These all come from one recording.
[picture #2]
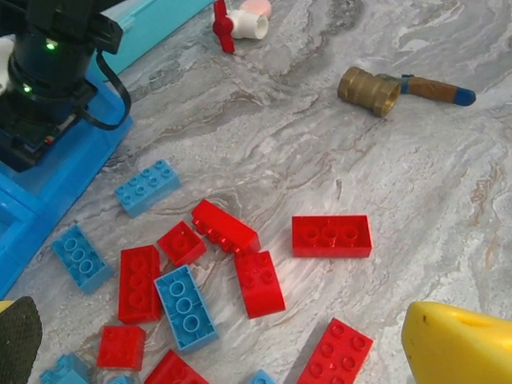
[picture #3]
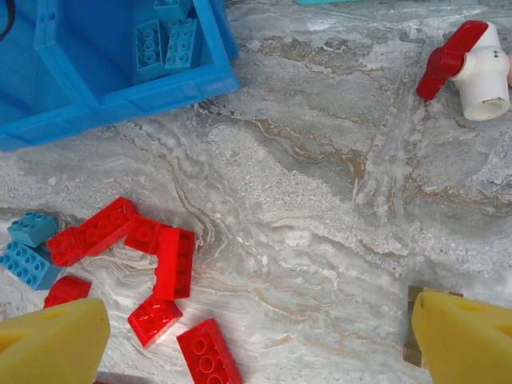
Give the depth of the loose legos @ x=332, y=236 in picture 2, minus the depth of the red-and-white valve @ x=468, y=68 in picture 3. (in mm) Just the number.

64

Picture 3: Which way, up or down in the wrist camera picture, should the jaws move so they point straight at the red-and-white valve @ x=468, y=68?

up

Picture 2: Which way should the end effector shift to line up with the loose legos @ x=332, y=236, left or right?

right

